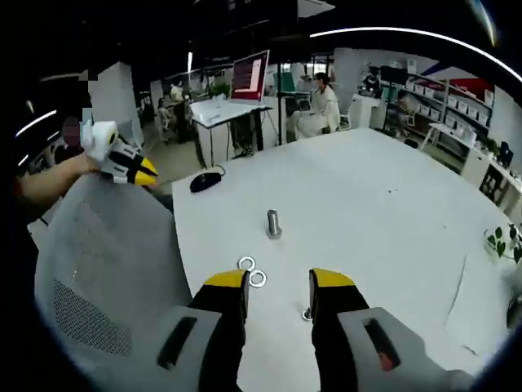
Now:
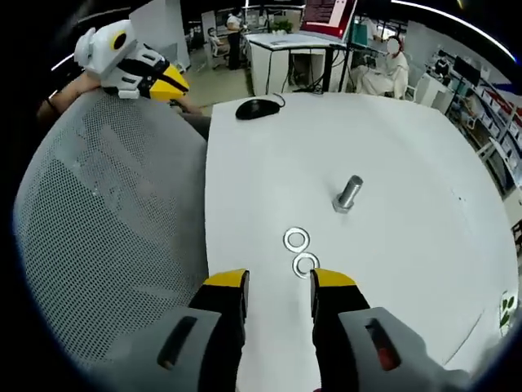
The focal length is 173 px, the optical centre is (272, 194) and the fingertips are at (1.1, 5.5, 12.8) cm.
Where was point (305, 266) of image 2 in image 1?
[257, 279]
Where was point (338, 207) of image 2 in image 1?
[270, 235]
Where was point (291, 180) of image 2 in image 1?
[236, 226]
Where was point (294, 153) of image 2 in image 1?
[236, 208]
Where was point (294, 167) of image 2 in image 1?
[237, 217]
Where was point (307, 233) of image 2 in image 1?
[253, 259]
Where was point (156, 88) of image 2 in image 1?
[138, 176]
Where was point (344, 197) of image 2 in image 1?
[271, 227]
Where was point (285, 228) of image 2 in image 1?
[238, 258]
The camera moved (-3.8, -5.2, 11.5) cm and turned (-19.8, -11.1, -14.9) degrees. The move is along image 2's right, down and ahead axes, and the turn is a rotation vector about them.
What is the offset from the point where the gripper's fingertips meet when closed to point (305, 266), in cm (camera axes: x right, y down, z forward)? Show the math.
In image 1: (257, 279)
Lens distortion: small
With the camera's turn undone = (257, 279) rotated by (19.8, 11.1, 14.9) degrees = (278, 212)
Disparity in y = 212 - 266 = -54 px
Pixels from centre = 212 - 194 = 18 px
Depth = (focal length · move down - pixels from centre · move ahead) / disparity = (173 · (-5.2) - 18 · 11.5) / (-54) = (-899.6 - 207) / (-54) = -1106.6 / (-54) = 20.5 cm
Right of the camera ≈ 4.3 cm
Down from the camera ≈ 9.2 cm
From the fingertips = (right, down, depth) - fingertips = (4.3, 9.2, 20.5) - (1.1, 5.5, 12.8) = (3.2, 3.7, 7.7) cm
Between the fingers? no
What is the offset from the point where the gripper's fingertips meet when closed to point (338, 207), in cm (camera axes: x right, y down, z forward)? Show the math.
In image 1: (270, 235)
Lens distortion: too large to triangulate
Estimated depth ≈ 24.5 cm
Right of the camera ≈ 9.9 cm
Down from the camera ≈ 1.8 cm
From the fingertips = (right, down, depth) - fingertips = (9.9, 1.8, 24.5) - (1.1, 5.5, 12.8) = (8.8, -3.7, 11.7) cm
Between the fingers? no
